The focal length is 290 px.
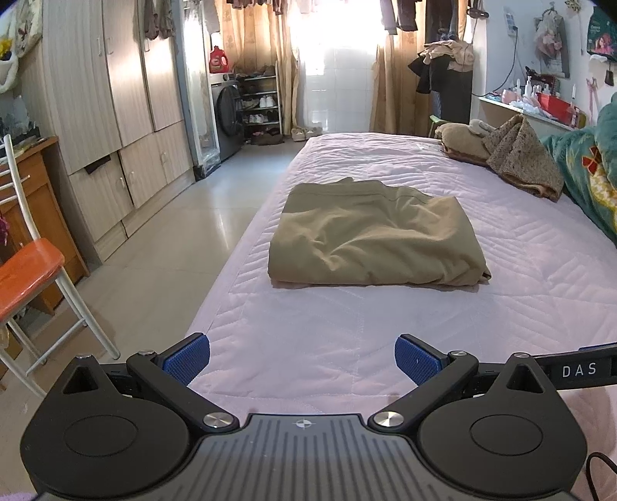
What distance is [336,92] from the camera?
272.8 cm

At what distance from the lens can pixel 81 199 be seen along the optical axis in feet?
3.569

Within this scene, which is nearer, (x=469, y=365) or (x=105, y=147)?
(x=469, y=365)

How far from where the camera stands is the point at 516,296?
291 mm

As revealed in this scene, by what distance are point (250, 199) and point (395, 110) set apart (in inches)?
77.81

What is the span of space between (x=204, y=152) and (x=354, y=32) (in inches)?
79.45

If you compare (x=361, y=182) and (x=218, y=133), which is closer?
(x=361, y=182)

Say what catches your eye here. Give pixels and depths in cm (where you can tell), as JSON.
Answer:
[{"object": "bed", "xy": [540, 269], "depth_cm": 32.5}, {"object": "folded khaki garment", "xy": [376, 235], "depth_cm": 32.3}, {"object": "orange chair", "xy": [27, 265]}]

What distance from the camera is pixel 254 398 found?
0.231 meters

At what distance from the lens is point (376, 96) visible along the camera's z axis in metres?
2.623

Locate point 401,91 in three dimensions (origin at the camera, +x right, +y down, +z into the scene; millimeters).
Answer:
(992, -1847, 2523)

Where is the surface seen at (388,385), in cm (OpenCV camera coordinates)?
(6.8, 9.9, 22.3)

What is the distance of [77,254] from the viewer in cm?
112.9

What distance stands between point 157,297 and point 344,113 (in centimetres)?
274.3

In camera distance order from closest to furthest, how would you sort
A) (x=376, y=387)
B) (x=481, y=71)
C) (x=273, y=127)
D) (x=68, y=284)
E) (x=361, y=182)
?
1. (x=376, y=387)
2. (x=361, y=182)
3. (x=68, y=284)
4. (x=481, y=71)
5. (x=273, y=127)

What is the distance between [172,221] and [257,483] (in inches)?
71.96

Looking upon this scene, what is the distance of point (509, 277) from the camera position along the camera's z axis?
1.043ft

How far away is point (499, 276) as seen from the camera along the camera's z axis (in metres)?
0.321
